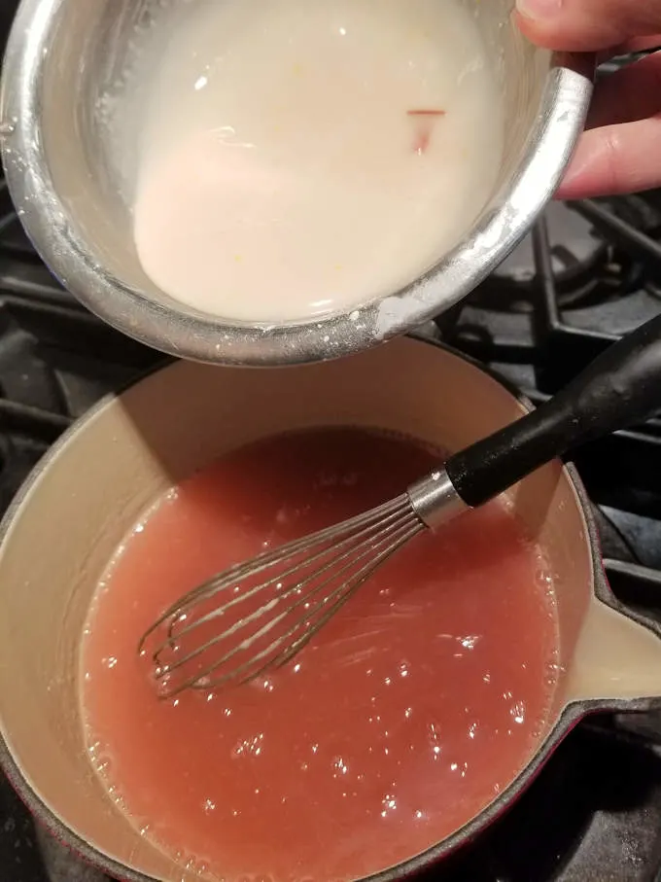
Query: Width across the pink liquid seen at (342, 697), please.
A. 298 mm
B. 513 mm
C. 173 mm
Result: C
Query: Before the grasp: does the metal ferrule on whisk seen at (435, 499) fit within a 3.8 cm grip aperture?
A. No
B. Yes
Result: B
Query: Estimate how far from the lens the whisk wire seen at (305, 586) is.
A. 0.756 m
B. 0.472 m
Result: B
